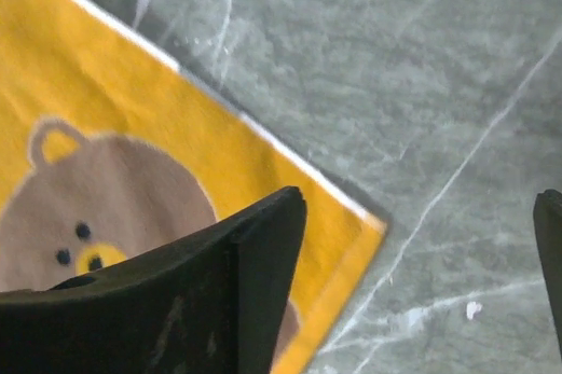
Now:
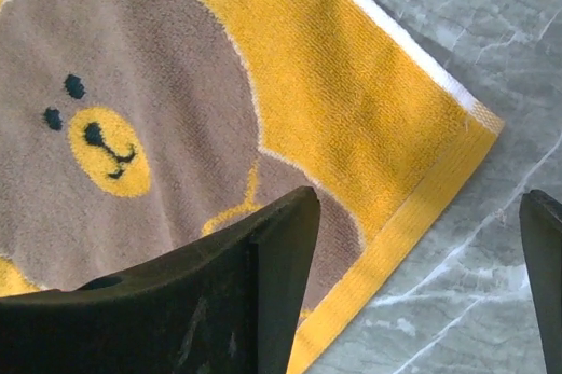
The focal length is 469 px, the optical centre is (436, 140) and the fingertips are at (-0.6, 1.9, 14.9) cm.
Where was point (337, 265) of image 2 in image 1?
[283, 343]
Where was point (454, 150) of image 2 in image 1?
[354, 241]
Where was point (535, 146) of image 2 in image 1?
[405, 227]
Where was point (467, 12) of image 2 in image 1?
[354, 146]
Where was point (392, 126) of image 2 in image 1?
[314, 236]
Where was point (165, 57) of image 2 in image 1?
[153, 203]
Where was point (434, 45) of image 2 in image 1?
[335, 169]
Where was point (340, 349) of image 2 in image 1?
out of view
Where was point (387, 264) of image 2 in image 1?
[318, 333]
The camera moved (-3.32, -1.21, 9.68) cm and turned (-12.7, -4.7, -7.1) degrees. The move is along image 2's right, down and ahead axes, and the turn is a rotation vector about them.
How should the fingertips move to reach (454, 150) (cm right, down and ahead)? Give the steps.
In image 1: (354, 241)
Lens distortion: small
Without the rotation = (354, 241) rotated by (12.7, 4.7, 7.1) degrees = (389, 127)
Parallax in x = 389 - 454 = -65 px
Pixels from centre = 389 - 436 = -47 px
Depth = (focal length * move right - pixels from centre * move ahead) / parallax = (469 * (-3.32) - (-47) * 9.68) / (-65) = (-1557.08 - (-454.96)) / (-65) = -1102.12 / (-65) = 17.0 cm
Right of the camera = (x - centre x) * depth / focal length = (454 - 436) * 17.0 / 469 = 0.7 cm
Down from the camera = (y - centre y) * depth / focal length = (150 - 140) * 17.0 / 469 = 0.4 cm
From the fingertips = (right, down, depth) - fingertips = (0.7, 0.4, 17.0) - (-0.6, 1.9, 14.9) = (1.3, -1.5, 2.1) cm
Between the fingers? no
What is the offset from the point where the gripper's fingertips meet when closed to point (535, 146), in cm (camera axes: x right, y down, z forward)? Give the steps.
In image 1: (405, 227)
Lens distortion: small
Without the rotation = (405, 227) rotated by (12.7, 4.7, 7.1) degrees = (440, 120)
Parallax in x = 440 - 535 = -95 px
Pixels from centre = 440 - 436 = 4 px
Depth = (focal length * move right - pixels from centre * move ahead) / parallax = (469 * (-3.32) - 4 * 9.68) / (-95) = (-1557.08 - 38.72) / (-95) = -1595.8 / (-95) = 16.8 cm
Right of the camera = (x - centre x) * depth / focal length = (535 - 436) * 16.8 / 469 = 3.5 cm
Down from the camera = (y - centre y) * depth / focal length = (146 - 140) * 16.8 / 469 = 0.2 cm
From the fingertips = (right, down, depth) - fingertips = (3.5, 0.2, 16.8) - (-0.6, 1.9, 14.9) = (4.1, -1.7, 1.9) cm
Between the fingers? no
